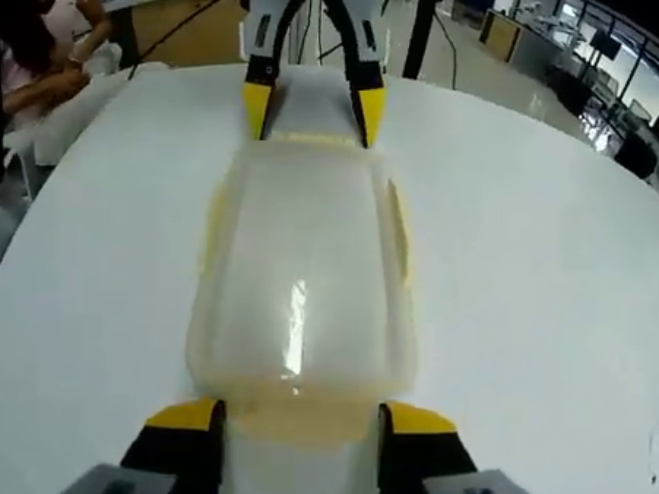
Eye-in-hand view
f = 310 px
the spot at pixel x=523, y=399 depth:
14.1 cm
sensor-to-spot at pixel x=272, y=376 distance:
13.3 cm
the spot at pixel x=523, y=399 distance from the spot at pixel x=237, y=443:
16.1 cm
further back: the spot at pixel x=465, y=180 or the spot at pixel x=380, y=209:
the spot at pixel x=465, y=180
